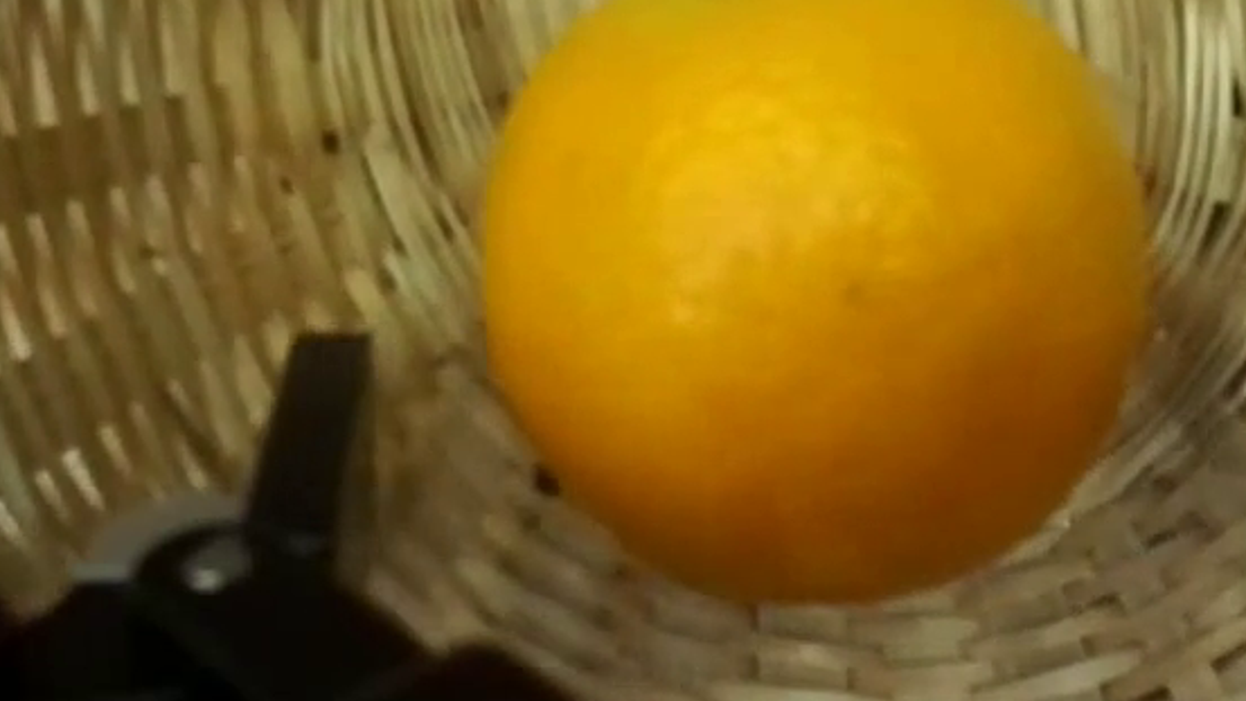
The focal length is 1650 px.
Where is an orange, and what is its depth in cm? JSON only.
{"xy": [816, 271], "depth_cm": 11.8}
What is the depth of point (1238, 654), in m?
0.160
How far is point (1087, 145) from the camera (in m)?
0.128
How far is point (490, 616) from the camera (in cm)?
16.6
